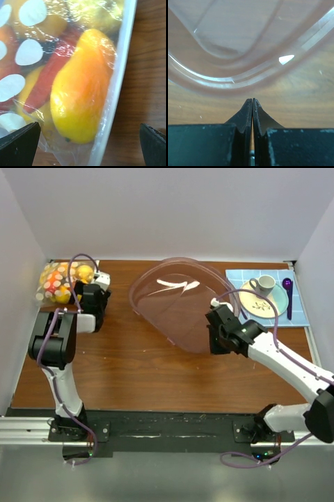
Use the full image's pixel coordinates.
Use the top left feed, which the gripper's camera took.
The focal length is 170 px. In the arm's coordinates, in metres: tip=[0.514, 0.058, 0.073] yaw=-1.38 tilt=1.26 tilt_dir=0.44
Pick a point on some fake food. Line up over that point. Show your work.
Fake food: at (80, 93)
Going straight down, the gripper lands at: (89, 128)
Gap right in the picture ≈ 0.003 m
Gap up in the picture ≈ 0.026 m
Picture right, in the arm's axes = (cos(yaw), sin(yaw)) = (cos(-1.38), sin(-1.38)) = (0.190, -0.982)
Picture up, in the arm's axes = (-sin(yaw), cos(yaw)) = (0.982, 0.190)
Move = gap right * picture right + gap up * picture up = 0.003 * (0.190, -0.982) + 0.026 * (0.982, 0.190) = (0.026, 0.002) m
Goal = tip + move = (0.514, 0.058) + (0.026, 0.002) = (0.540, 0.060) m
Length of the move = sqrt(0.026^2 + 0.002^2) = 0.026 m
Already lined up (within 0.02 m)? 0.026 >= 0.02, so no
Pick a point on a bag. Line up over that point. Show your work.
Bag: at (42, 71)
Going straight down, the gripper lands at: (89, 128)
Gap right in the picture ≈ -0.032 m
Gap up in the picture ≈ 0.052 m
Picture right, in the arm's axes = (cos(yaw), sin(yaw)) = (cos(-1.38), sin(-1.38)) = (0.190, -0.982)
Picture up, in the arm's axes = (-sin(yaw), cos(yaw)) = (0.982, 0.190)
Move = gap right * picture right + gap up * picture up = -0.032 * (0.190, -0.982) + 0.052 * (0.982, 0.190) = (0.045, 0.041) m
Goal = tip + move = (0.514, 0.058) + (0.045, 0.041) = (0.559, 0.099) m
Length of the move = sqrt(0.045^2 + 0.041^2) = 0.061 m
Already lined up (within 0.02 m)? 0.061 >= 0.02, so no
